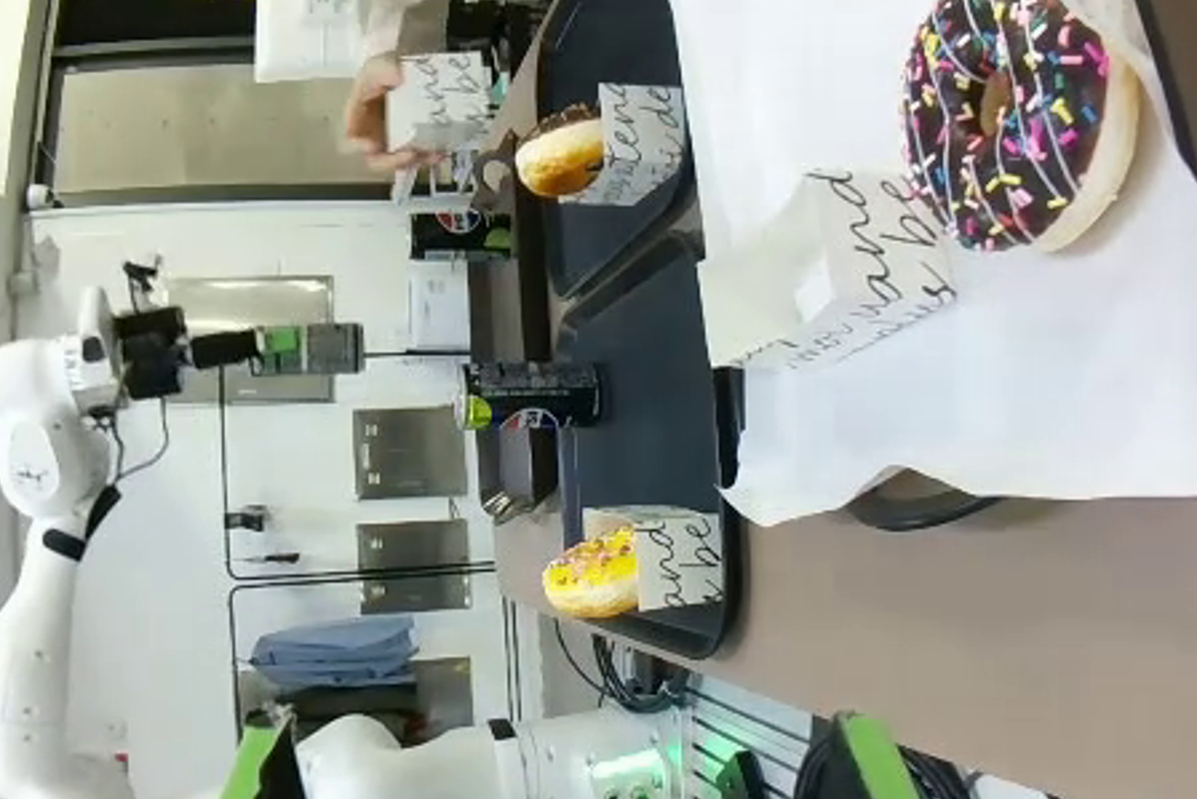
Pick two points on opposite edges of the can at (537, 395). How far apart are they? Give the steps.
Physical size ≈ 11.0 cm
Edges: (460, 395), (599, 395)
Apparent size = 599 - 460 = 139 px
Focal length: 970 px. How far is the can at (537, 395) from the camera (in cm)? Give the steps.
Distance from the camera = focal length × physical size / apparent size = 970 × 11.0 / 139 = 76.8 cm
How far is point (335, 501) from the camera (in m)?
3.795
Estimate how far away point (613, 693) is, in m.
1.088
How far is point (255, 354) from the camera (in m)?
0.890
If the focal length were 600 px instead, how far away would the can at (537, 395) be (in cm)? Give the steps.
Distance from the camera = focal length × physical size / apparent size = 600 × 11.0 / 139 = 47.5 cm
